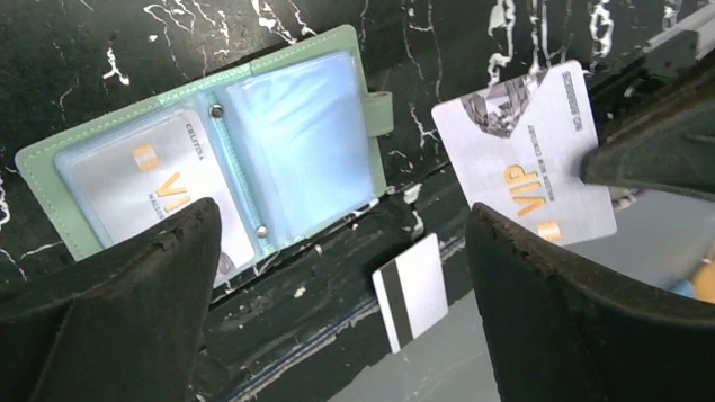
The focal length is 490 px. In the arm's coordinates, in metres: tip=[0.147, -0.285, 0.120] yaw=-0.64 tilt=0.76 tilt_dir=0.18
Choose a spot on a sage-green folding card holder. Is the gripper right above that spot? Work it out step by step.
Sage-green folding card holder: at (283, 78)
Where the gripper would land: (232, 131)
Error right in the image ≈ 0.024 m
Error up in the image ≈ 0.023 m
Image right, in the arm's axes = (cos(yaw), sin(yaw)) = (cos(-0.64), sin(-0.64)) = (0.802, -0.597)
Image up, in the arm's axes = (-sin(yaw), cos(yaw)) = (0.597, 0.802)
Move = error right × image right + error up × image up = 0.024 × (0.802, -0.597) + 0.023 × (0.597, 0.802) = (0.033, 0.004) m
New position = tip + move = (0.147, -0.285) + (0.033, 0.004) = (0.180, -0.281) m
Length of the move = √(0.033² + 0.004²) = 0.033 m
Lined up (within 0.02 m)? 0.033 ≥ 0.02, so no
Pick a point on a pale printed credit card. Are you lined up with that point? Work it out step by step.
Pale printed credit card: at (141, 175)
Where the gripper would land: (232, 131)
Error right in the image ≈ -0.042 m
Error up in the image ≈ -0.012 m
Image right, in the arm's axes = (cos(yaw), sin(yaw)) = (cos(-0.64), sin(-0.64)) = (0.802, -0.597)
Image up, in the arm's axes = (-sin(yaw), cos(yaw)) = (0.597, 0.802)
Move = error right × image right + error up × image up = -0.042 × (0.802, -0.597) + (-0.012) × (0.597, 0.802) = (-0.041, 0.015) m
New position = tip + move = (0.147, -0.285) + (-0.041, 0.015) = (0.106, -0.270) m
Length of the move = √((-0.041)² + 0.015²) = 0.044 m
Lined up (within 0.02 m)? 0.044 ≥ 0.02, so no
